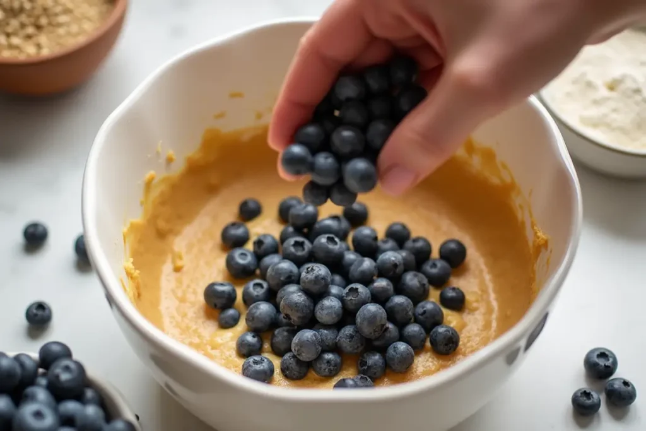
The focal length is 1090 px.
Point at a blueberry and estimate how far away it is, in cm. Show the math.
Location: (65, 378)
Endpoints: (64, 399), (68, 358)
Apparent size = √((68 - 64)² + (399 - 358)²) = 41 px
Actual size ≈ 1.5 cm
Depth = focal length · actual size / apparent size = 1090 · 1.5 / 41 = 39.9 cm
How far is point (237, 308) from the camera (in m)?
0.478
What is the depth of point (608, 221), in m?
0.515
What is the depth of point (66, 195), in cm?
52.3
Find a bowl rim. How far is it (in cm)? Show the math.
Location: (310, 393)
Endpoints: (85, 222), (546, 307)
Apparent size = √((546 - 85)² + (307 - 222)²) = 469 px
Actual size ≈ 17.1 cm
Depth = focal length · actual size / apparent size = 1090 · 17.1 / 469 = 39.7 cm
